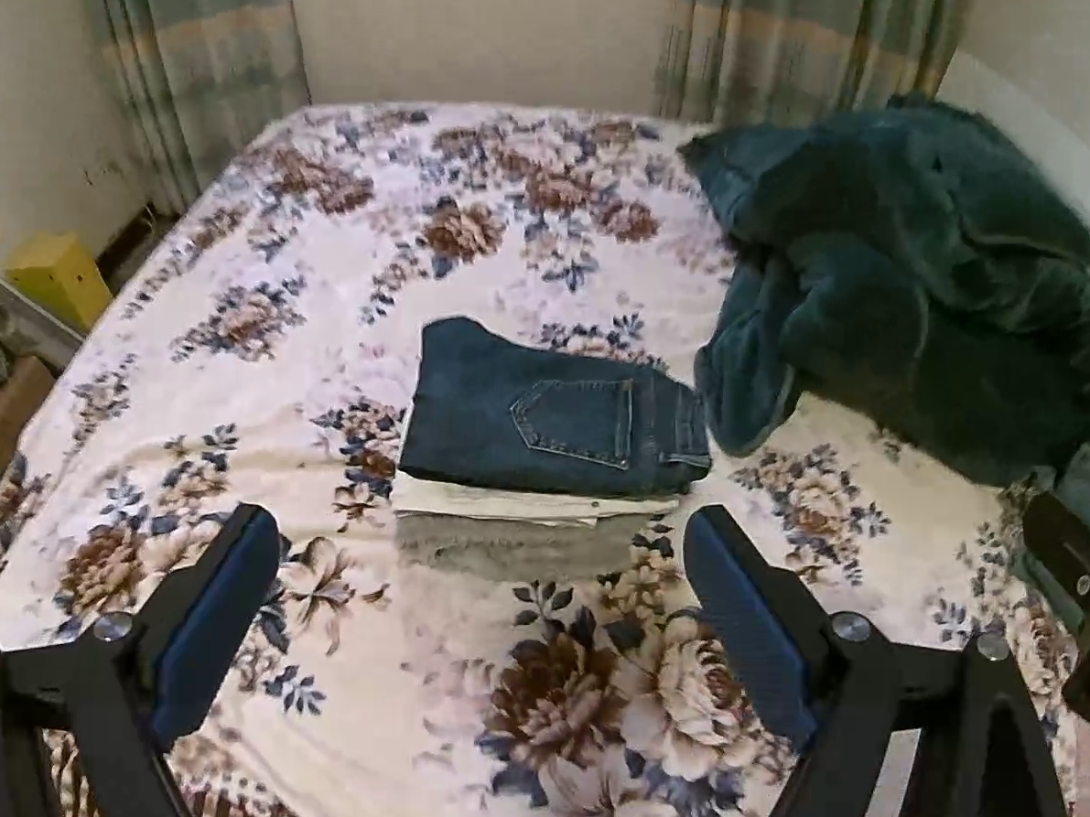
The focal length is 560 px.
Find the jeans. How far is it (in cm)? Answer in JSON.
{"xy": [501, 415], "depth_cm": 58.7}
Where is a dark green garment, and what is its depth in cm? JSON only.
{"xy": [913, 279], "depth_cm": 61.1}
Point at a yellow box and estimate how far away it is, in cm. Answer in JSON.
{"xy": [54, 271], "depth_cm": 132.7}
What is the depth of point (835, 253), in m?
0.660
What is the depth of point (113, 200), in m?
1.856
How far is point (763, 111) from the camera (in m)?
1.408
